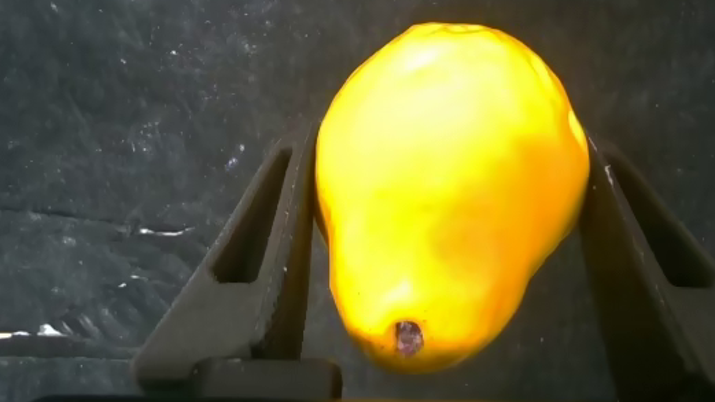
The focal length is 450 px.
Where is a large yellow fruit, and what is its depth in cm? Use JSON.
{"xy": [454, 165], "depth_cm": 8.5}
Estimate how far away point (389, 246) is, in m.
0.084
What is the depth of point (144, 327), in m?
0.164
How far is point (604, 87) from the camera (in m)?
0.134
